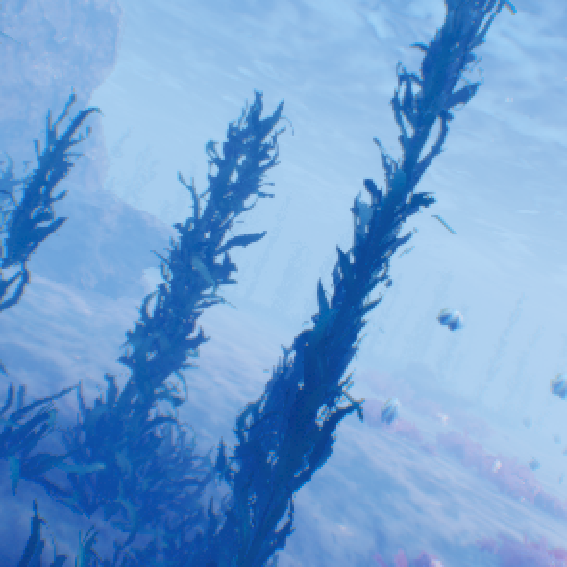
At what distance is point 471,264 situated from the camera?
67193mm

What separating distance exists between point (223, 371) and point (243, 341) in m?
7.90

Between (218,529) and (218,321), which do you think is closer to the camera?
(218,529)

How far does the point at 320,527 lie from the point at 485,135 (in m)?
22.0

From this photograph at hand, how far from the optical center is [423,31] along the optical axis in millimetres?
20568

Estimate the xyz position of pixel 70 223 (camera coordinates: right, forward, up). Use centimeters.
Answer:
(-706, 2069, 209)

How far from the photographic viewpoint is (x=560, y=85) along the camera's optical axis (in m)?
20.2

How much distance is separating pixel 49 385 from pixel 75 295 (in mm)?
8552

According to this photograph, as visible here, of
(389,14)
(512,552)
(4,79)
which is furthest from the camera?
(389,14)

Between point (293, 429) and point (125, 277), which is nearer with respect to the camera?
point (293, 429)

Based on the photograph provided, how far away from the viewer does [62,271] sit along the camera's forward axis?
20.1 m

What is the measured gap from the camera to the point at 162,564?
7.77m

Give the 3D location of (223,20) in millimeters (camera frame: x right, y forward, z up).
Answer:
(-2718, 27620, 12292)

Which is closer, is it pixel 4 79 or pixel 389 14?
pixel 4 79

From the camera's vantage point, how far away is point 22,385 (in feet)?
27.9

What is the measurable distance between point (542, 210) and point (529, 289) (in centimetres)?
3400

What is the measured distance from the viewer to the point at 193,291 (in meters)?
8.50

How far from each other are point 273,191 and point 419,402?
2174 inches

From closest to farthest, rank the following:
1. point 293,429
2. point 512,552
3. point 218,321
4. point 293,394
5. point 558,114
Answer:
1. point 293,429
2. point 293,394
3. point 512,552
4. point 558,114
5. point 218,321

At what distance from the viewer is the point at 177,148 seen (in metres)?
78.3

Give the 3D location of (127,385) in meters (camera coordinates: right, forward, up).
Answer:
(-2.08, 8.56, -1.33)

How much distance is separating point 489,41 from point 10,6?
1476 centimetres

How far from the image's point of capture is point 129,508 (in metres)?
7.83
